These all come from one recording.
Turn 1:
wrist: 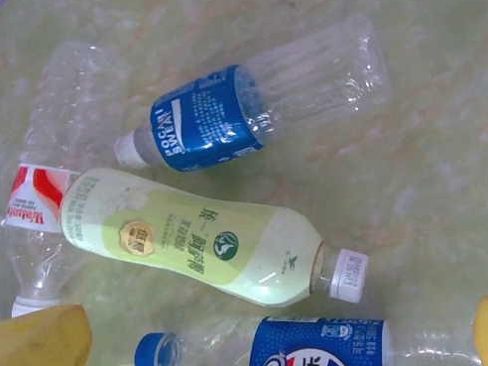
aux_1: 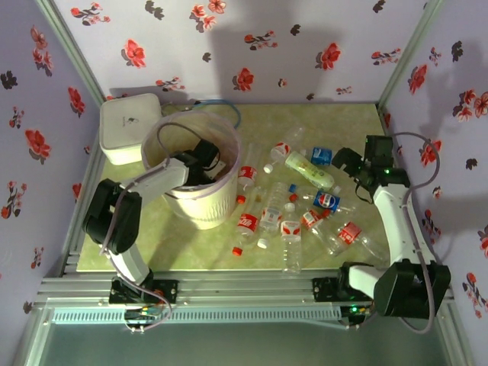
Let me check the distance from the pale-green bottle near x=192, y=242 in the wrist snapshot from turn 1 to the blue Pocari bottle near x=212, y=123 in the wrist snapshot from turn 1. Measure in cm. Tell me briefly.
~8 cm
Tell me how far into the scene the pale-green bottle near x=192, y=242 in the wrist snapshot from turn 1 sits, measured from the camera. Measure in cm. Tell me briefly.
The depth is 25 cm.
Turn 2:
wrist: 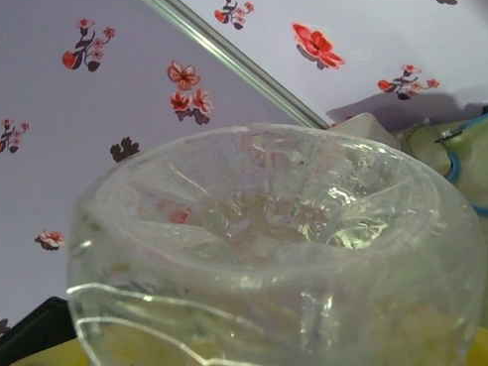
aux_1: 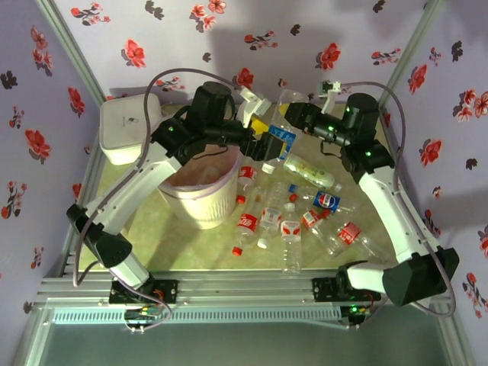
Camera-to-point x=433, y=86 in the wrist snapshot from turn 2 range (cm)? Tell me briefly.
Roughly 62 cm.
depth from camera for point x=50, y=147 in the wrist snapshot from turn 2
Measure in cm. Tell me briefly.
Estimated at 73 cm.
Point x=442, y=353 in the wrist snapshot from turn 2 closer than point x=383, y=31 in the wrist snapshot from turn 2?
yes
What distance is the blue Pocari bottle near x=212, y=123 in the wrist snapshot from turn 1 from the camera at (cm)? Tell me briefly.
Approximately 26 cm.
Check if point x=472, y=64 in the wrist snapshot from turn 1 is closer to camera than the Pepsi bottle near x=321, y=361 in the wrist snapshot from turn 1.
no
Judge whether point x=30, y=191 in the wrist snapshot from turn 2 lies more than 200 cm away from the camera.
no
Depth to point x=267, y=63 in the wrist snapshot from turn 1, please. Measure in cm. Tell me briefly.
Its depth is about 29 cm.
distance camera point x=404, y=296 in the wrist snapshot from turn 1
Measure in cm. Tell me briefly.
The camera is 25 cm from point x=404, y=296 in the wrist snapshot from turn 1.
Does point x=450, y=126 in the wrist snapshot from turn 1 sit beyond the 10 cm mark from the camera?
yes
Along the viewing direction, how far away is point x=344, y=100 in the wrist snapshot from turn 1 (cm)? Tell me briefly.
Its depth is about 28 cm.
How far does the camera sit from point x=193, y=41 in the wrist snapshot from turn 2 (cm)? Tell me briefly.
Around 83 cm.
